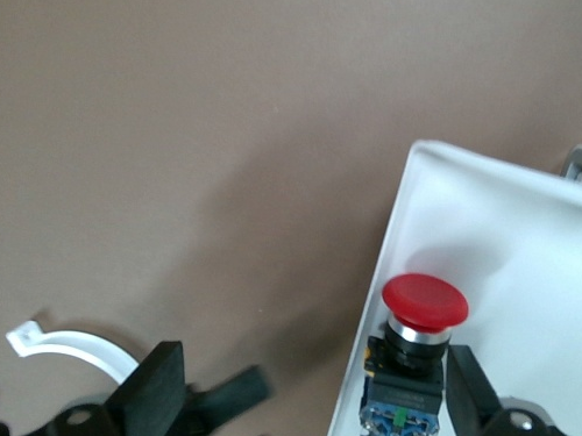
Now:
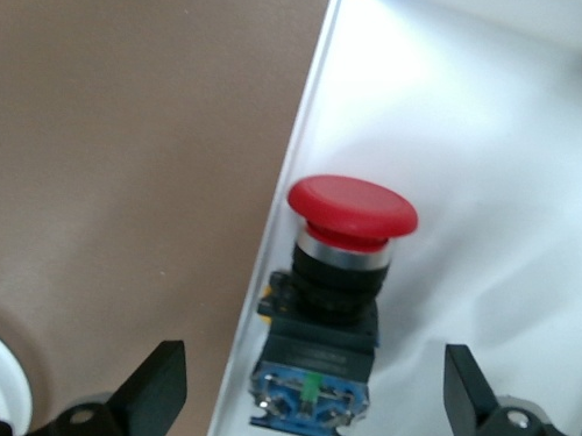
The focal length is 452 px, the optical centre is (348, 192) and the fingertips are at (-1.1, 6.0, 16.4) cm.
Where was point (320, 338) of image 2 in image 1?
[406, 386]
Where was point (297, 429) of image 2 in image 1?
out of view
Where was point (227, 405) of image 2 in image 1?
[338, 425]
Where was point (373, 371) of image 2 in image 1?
[441, 407]
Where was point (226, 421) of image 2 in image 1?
out of view
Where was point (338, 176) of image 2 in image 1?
[413, 274]
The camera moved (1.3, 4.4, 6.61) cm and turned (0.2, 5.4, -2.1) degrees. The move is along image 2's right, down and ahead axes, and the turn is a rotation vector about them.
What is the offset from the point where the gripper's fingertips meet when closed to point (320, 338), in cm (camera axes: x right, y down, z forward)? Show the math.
Match in image 1: (406, 386)
Lens distortion: small
With the camera's turn undone = (406, 386) rotated by (-0.2, -5.4, 2.1) degrees = (356, 388)
Disparity in y = 388 - 338 = 50 px
Pixels from centre = 388 - 192 = 196 px
Depth = (focal length · move down - pixels from centre · move ahead) / disparity = (452 · 4.4 - 196 · 6.61) / 50 = (1988.8 - 1295.56) / 50 = 693.24 / 50 = 13.9 cm
Right of the camera = (x - centre x) · depth / focal length = (320 - 348) · 13.9 / 452 = -0.9 cm
Down from the camera = (y - centre y) · depth / focal length = (338 - 192) · 13.9 / 452 = 4.5 cm
Offset = (right, down, depth) - fingertips = (-0.9, 4.5, 13.9) - (-1.1, 6.0, 16.4) = (0.2, -1.5, -2.5) cm
Between the fingers? maybe
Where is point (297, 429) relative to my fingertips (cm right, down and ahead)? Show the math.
Match in image 1: out of view, so can't triangulate
Depth ≈ 14.5 cm
Right of the camera = (x - centre x) · depth / focal length = (297 - 348) · 14.5 / 452 = -1.6 cm
Down from the camera = (y - centre y) · depth / focal length = (429 - 192) · 14.5 / 452 = 7.6 cm
Offset = (right, down, depth) - fingertips = (-1.6, 7.6, 14.5) - (-1.1, 6.0, 16.4) = (-0.5, 1.6, -1.9) cm
Between the fingers? maybe
